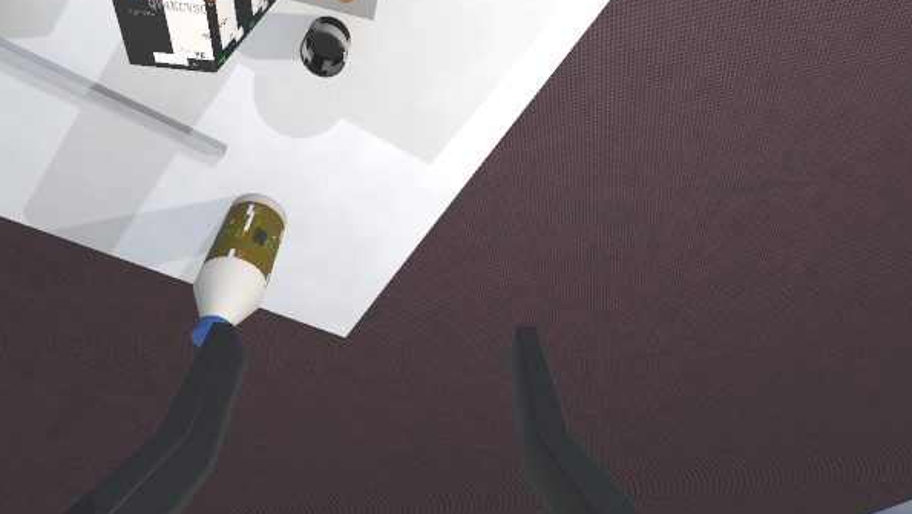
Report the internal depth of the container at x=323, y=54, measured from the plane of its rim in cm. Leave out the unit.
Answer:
3.9
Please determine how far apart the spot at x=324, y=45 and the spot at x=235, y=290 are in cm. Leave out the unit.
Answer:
22.5
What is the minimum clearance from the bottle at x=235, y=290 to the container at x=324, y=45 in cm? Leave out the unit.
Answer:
16.3
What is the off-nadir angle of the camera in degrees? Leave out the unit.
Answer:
42
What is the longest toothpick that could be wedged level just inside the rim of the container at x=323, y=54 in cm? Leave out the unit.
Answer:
3.3
